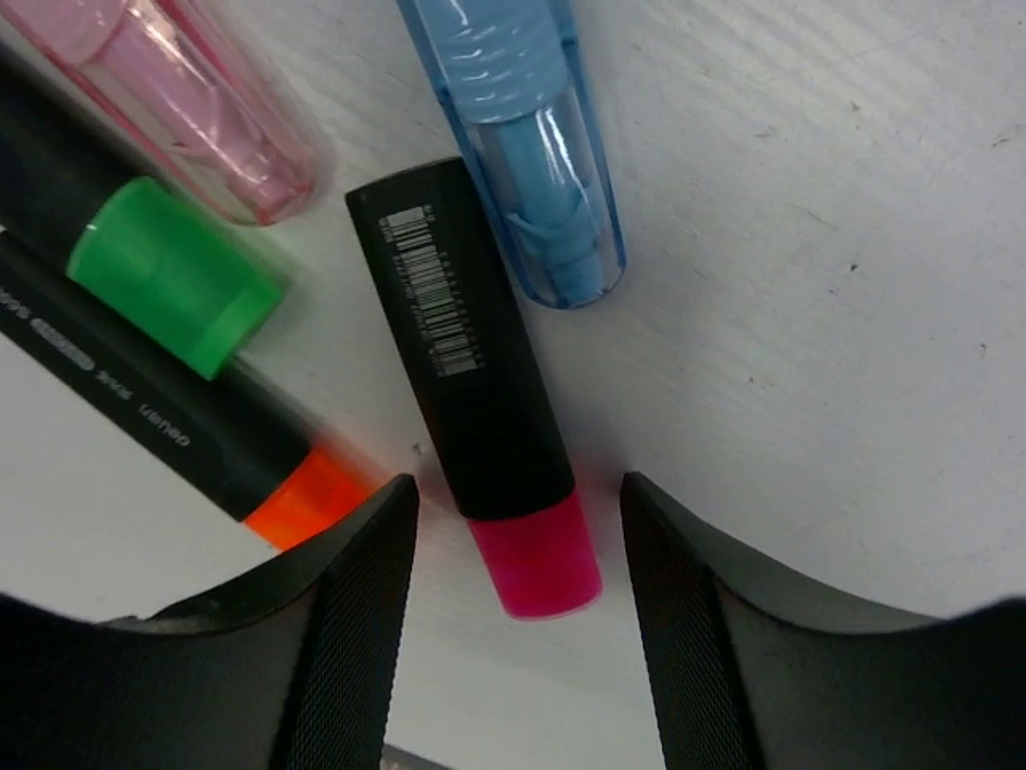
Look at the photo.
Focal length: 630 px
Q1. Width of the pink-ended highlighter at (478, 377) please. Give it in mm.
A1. The pink-ended highlighter at (478, 377): about 26 mm.

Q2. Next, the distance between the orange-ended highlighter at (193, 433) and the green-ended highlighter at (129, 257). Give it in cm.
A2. I'd say 3.9 cm.

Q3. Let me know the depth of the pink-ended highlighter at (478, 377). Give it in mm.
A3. About 124 mm from the camera.

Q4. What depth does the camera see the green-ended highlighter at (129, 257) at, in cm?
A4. It's about 11.5 cm away.

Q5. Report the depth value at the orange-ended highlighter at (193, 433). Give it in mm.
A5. Around 134 mm.

